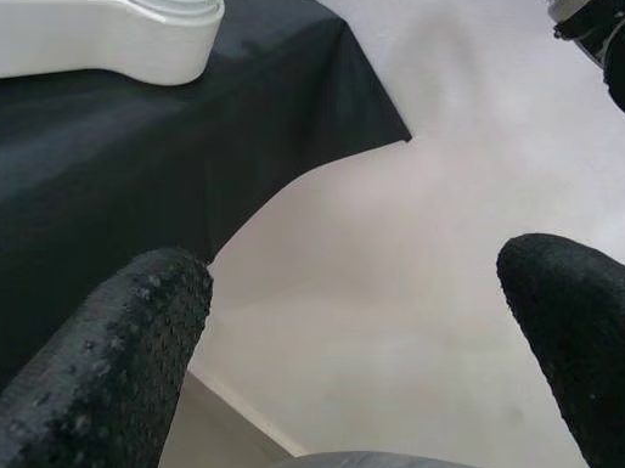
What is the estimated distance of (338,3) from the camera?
429mm

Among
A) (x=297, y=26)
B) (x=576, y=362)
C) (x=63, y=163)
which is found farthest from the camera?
(x=297, y=26)

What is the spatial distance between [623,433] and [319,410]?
833mm

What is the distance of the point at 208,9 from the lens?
243 millimetres

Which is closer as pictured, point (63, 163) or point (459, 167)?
point (63, 163)

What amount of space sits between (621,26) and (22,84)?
0.841 ft

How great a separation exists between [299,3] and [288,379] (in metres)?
0.628

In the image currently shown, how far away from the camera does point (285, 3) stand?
388mm

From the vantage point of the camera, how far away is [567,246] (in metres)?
0.088

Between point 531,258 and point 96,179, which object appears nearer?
point 531,258

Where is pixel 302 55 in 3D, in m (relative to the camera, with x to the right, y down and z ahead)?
(-0.008, -0.132, 0.363)

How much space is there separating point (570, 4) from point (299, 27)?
0.717 ft

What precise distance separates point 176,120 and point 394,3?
249mm

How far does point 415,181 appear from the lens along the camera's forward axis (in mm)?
495

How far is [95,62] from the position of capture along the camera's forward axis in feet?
0.774

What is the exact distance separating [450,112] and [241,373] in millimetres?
636

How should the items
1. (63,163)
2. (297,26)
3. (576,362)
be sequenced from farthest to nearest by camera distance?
(297,26), (63,163), (576,362)

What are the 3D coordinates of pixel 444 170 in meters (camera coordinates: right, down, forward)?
(0.127, -0.061, 0.474)

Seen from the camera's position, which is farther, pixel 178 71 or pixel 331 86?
pixel 331 86

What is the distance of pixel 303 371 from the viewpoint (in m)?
0.818

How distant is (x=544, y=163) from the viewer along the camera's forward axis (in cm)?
42.6

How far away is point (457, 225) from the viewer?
0.501 metres

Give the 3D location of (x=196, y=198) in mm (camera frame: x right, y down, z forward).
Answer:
(-67, -21, 290)
